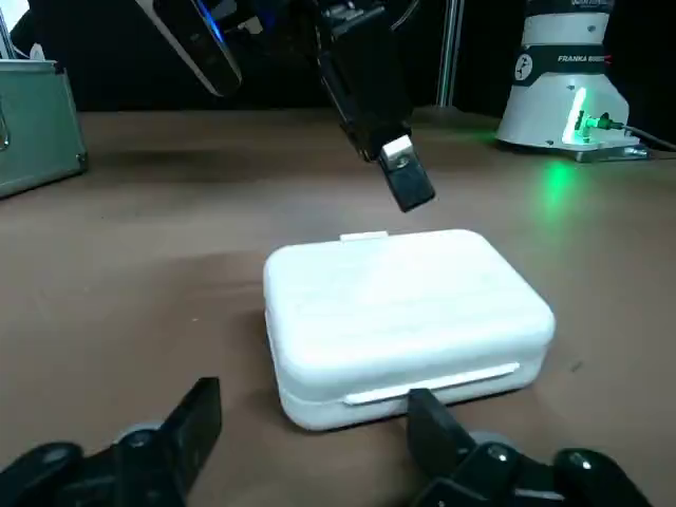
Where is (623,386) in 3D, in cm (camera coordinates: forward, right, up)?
(17.4, 12.2, -5.4)

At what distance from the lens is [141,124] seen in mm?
872

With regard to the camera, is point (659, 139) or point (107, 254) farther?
point (659, 139)

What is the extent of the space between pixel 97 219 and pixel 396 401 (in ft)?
1.037

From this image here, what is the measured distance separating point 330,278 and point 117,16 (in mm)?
1170

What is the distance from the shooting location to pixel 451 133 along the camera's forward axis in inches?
31.45

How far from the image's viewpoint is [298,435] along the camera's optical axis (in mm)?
149

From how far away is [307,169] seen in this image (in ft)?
1.692

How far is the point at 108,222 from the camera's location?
0.341m

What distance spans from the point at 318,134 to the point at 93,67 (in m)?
0.703

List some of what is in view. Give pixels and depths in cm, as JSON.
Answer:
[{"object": "white medicine box", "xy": [401, 317], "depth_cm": 14.8}]

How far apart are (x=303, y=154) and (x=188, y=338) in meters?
0.439

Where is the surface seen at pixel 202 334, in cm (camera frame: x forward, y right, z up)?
(20.4, -6.8, -3.7)

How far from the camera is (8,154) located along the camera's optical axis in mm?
385

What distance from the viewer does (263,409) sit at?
160 mm

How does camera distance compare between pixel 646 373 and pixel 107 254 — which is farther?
pixel 107 254

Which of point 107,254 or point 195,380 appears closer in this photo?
point 195,380

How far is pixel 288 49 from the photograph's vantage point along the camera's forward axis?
0.717 feet
